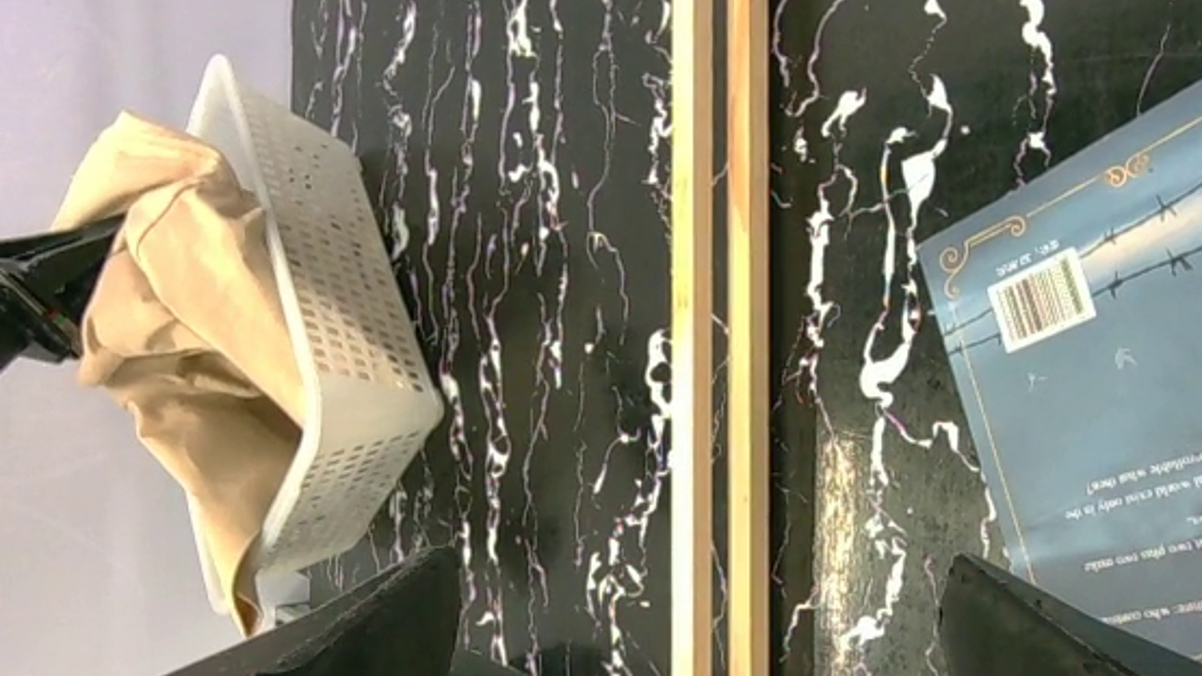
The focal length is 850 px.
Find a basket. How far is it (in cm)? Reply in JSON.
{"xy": [373, 406], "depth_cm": 52.7}
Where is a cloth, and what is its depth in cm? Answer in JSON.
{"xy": [185, 334], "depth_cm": 53.1}
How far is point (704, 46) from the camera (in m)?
0.347
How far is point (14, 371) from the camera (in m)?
0.684
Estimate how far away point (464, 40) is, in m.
0.559
